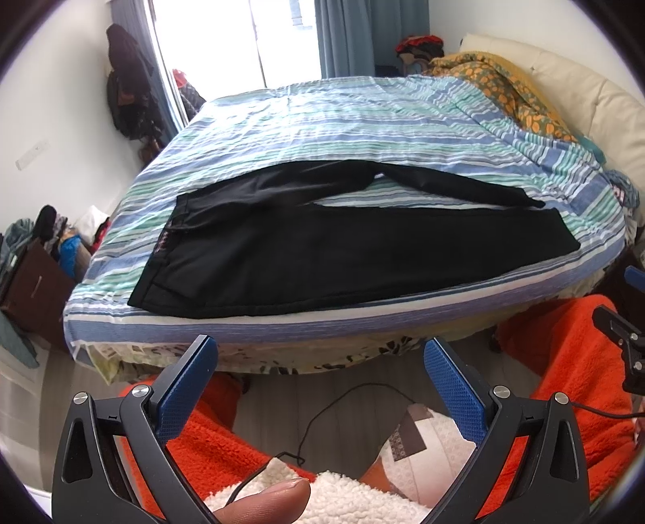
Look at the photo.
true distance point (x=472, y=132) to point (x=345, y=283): 850 millimeters
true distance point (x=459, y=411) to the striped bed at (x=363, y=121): 965 millimeters
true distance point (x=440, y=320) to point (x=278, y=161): 542 millimeters
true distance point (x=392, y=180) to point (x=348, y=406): 630 millimeters
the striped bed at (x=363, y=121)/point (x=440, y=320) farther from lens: the striped bed at (x=363, y=121)
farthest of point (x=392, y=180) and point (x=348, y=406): point (x=348, y=406)
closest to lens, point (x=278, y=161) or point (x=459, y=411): point (x=459, y=411)
